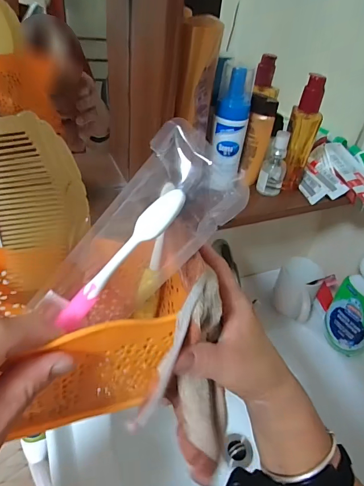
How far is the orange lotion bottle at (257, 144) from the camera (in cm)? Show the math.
Opposite edges: (266, 95), (249, 186)
True size ≈ 12.6 cm
Size in the image = sqrt((266 - 249)^2 + (186 - 95)^2) = 93 px
Focal length ≈ 350 px
Depth = focal length * true size / size in the image = 350 * 12.6 / 93 = 47.4 cm
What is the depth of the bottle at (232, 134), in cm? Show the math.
Opposite edges: (242, 66), (218, 189)
True size ≈ 16.0 cm
Size in the image = sqrt((242 - 218)^2 + (189 - 66)^2) = 125 px
Depth = focal length * true size / size in the image = 350 * 16.0 / 125 = 44.8 cm
